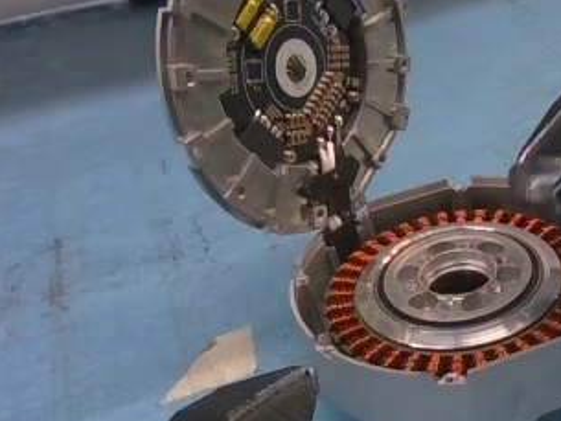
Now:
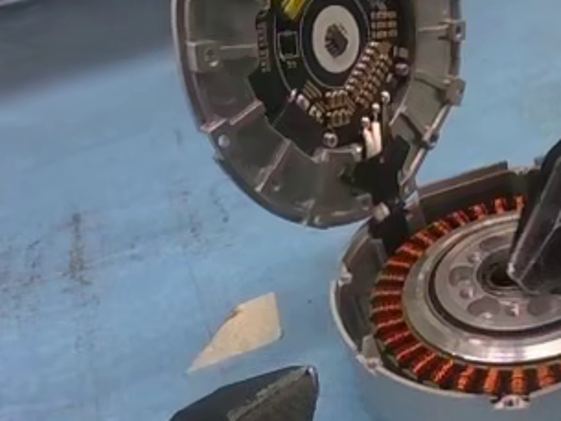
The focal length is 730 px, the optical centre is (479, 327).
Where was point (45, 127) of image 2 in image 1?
[31, 150]
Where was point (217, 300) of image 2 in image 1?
[195, 330]
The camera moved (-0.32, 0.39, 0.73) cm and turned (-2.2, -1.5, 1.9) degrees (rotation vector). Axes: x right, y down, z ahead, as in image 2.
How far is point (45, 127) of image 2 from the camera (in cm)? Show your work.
In image 1: (31, 150)
Lens distortion: too large to triangulate
Estimated depth: about 38.0 cm
